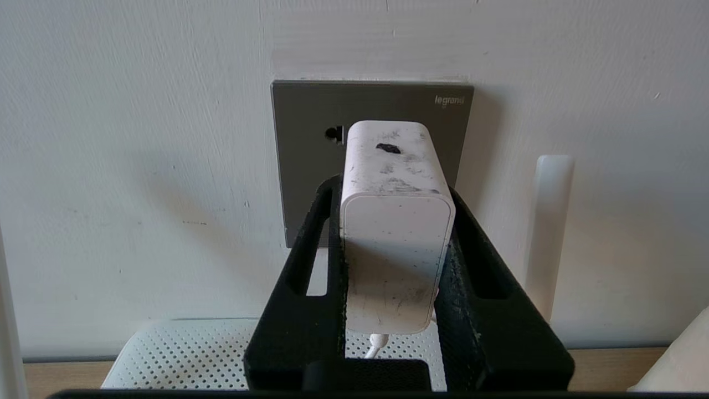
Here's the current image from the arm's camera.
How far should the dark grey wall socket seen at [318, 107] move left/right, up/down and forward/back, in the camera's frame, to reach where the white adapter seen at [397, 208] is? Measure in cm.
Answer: 2.6 centimetres to the right, 4.4 centimetres down, 6.8 centimetres back
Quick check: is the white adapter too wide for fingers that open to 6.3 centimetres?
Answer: no
